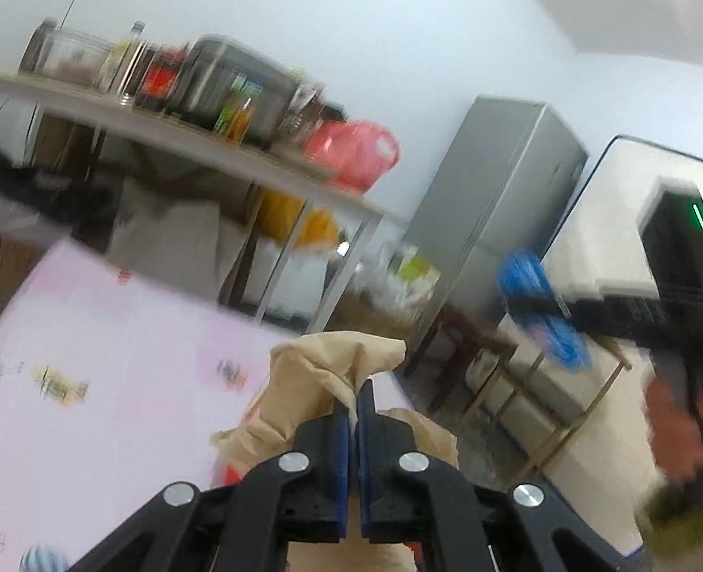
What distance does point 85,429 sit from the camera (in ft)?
0.839

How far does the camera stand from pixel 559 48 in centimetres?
213.5

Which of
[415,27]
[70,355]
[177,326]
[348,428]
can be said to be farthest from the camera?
[415,27]

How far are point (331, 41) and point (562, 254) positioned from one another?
1.756 m

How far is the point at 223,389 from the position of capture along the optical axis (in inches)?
16.65

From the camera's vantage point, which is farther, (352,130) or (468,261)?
(468,261)

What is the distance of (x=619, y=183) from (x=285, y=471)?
2257 millimetres

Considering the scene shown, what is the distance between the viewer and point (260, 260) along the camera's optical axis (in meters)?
1.625

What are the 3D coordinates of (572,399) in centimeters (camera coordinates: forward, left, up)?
(132.1, -95.1, -48.0)

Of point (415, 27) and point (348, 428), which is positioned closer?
point (348, 428)

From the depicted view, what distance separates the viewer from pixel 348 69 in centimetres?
184.9

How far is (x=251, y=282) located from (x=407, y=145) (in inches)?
51.47

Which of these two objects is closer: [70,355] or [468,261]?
[70,355]

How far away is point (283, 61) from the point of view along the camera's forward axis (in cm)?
172.1

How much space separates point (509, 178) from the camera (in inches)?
68.78

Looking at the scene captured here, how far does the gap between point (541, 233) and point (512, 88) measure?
1.123 m

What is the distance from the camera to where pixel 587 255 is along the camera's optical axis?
1.671m

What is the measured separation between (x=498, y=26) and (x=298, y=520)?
284.5 cm

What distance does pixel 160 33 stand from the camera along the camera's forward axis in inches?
55.56

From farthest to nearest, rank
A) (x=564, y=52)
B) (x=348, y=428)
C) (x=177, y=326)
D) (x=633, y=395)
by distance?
1. (x=564, y=52)
2. (x=633, y=395)
3. (x=177, y=326)
4. (x=348, y=428)

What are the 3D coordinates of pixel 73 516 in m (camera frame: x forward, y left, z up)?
(0.176, 0.213, -0.171)

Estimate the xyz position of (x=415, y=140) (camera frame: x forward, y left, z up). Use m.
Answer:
(2.182, -0.404, 0.925)

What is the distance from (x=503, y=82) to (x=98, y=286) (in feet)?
8.684
